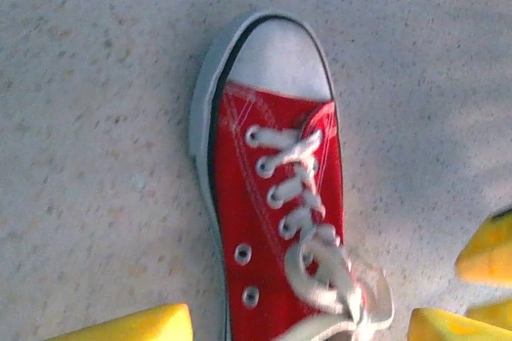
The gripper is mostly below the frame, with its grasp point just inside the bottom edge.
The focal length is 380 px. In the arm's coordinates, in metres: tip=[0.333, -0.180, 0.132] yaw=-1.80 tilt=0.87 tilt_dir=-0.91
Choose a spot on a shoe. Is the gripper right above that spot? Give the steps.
Shoe: pixel (275, 209)
Spot straight below the gripper: (155, 288)
Gap right in the picture ≈ 0.041 m
Gap up in the picture ≈ 0.039 m
Picture right, in the arm's axes = (cos(yaw), sin(yaw)) = (cos(-1.80), sin(-1.80)) = (-0.227, -0.974)
Picture up, in the arm's axes = (-sin(yaw), cos(yaw)) = (0.974, -0.227)
Move = gap right * picture right + gap up * picture up = 0.041 * (-0.227, -0.974) + 0.039 * (0.974, -0.227) = (0.029, -0.049) m
Goal = tip + move = (0.333, -0.180) + (0.029, -0.049) = (0.362, -0.229) m
Length of the move = sqrt(0.029^2 + (-0.049)^2) = 0.057 m
Lined up (within 0.02 m)? 0.057 >= 0.02, so no
